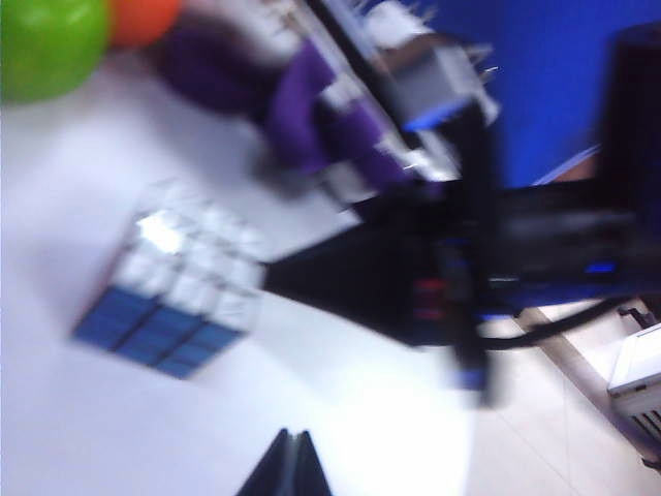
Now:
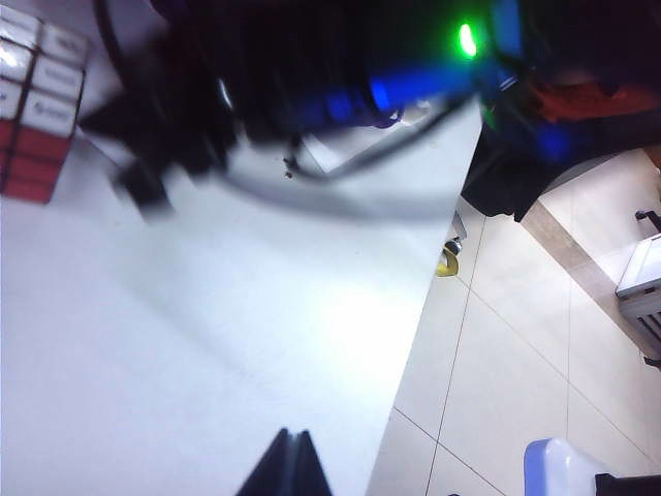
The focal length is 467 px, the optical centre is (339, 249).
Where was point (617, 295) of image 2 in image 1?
[609, 392]
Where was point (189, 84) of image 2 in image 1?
moved
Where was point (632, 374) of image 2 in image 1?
[632, 477]
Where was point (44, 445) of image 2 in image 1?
out of view
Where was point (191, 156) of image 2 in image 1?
moved
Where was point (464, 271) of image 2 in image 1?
hidden
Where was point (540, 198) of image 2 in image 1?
hidden
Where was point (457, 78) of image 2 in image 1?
moved
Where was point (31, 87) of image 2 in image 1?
moved
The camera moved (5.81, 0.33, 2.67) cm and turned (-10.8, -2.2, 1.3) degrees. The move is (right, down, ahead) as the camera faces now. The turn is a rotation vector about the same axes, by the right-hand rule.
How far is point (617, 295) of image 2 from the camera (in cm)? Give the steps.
In image 1: (609, 392)
Lens distortion: small
With the camera's turn undone = (609, 392) rotated by (10.8, 2.2, -1.3) degrees = (625, 296)
Shift in x = 625 - 617 = 8 px, too small to triangulate
Estimated depth ≈ 250.3 cm
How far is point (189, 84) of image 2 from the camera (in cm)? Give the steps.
In image 1: it moved, so can't triangulate
Estimated depth ≈ 18.0 cm
